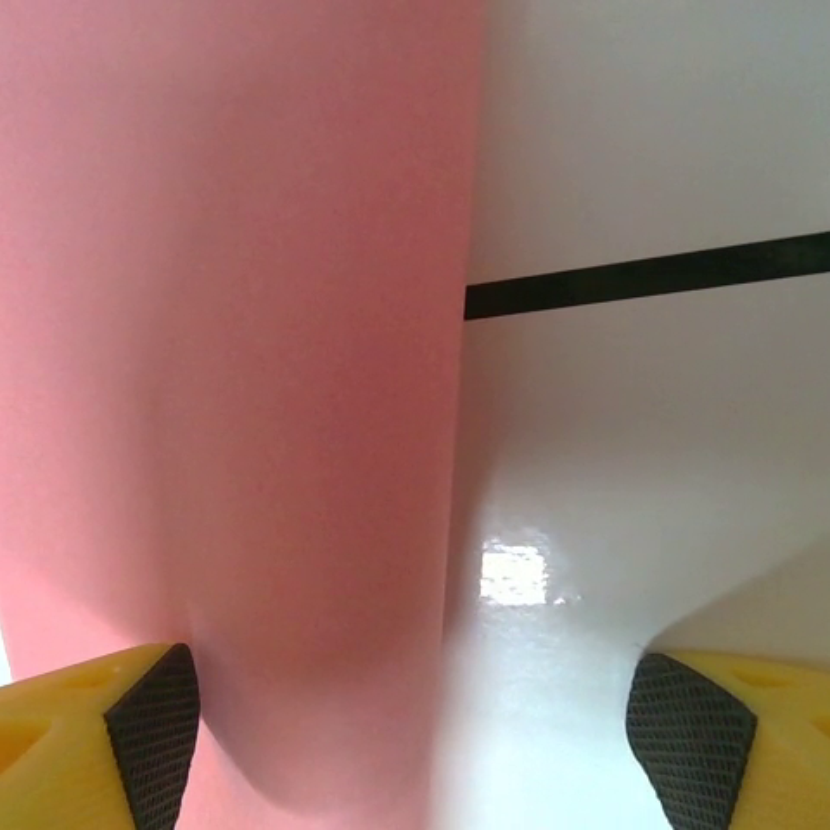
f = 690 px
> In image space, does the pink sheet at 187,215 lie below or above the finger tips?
Above
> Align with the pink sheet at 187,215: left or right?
Left
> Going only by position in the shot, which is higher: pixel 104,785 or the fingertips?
The fingertips
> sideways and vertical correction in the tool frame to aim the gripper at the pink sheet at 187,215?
Left: 2.9 cm, up: 5.8 cm
